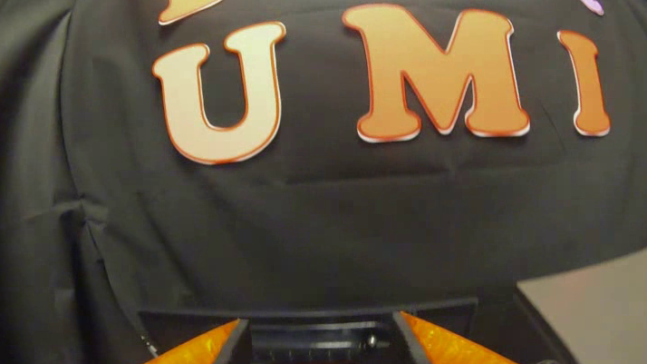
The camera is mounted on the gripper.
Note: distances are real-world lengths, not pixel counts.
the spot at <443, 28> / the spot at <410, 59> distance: 4.6 in
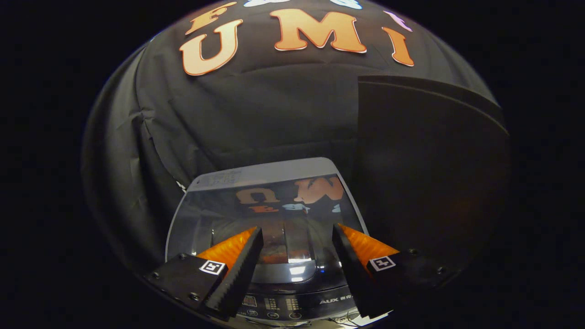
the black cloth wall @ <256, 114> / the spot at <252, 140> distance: 5.0 in
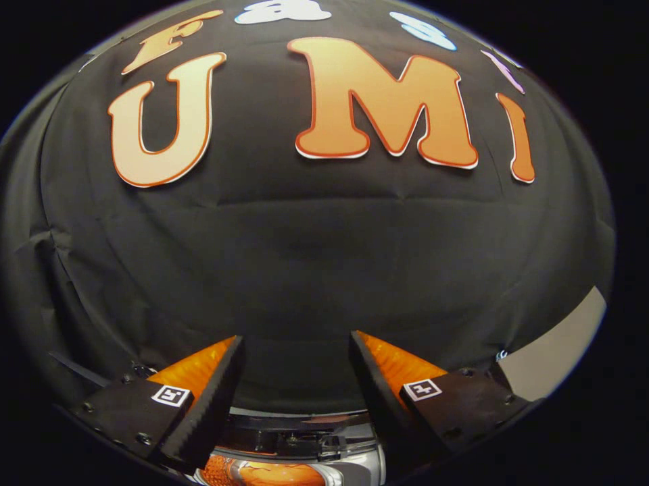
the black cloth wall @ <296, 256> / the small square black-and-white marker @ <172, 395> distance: 12.3 in
